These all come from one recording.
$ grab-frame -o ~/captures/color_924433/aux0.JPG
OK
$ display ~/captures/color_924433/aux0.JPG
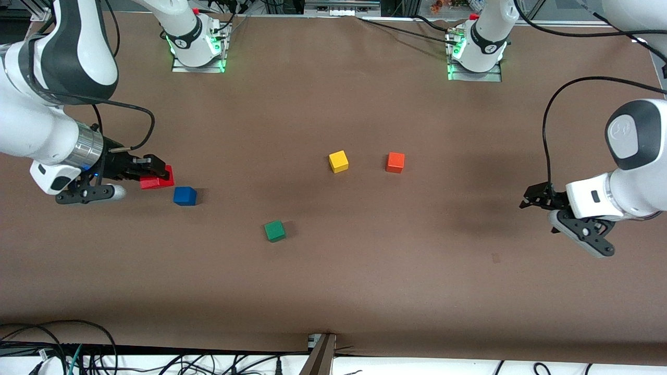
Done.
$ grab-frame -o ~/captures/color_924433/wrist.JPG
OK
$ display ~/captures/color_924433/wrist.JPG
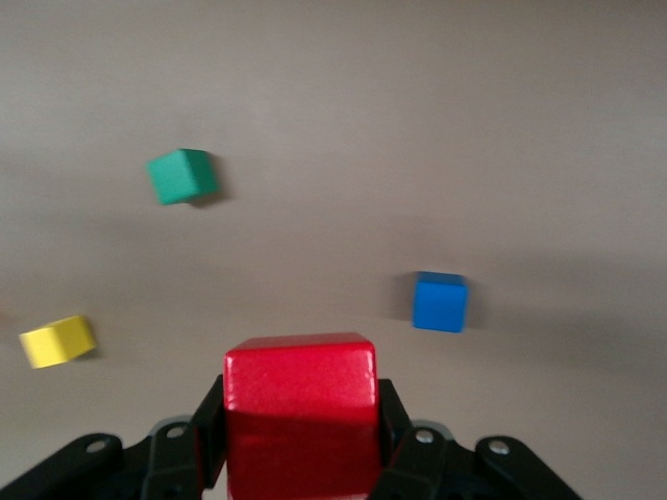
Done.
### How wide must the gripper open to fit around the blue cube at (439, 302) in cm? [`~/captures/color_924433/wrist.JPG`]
5.3

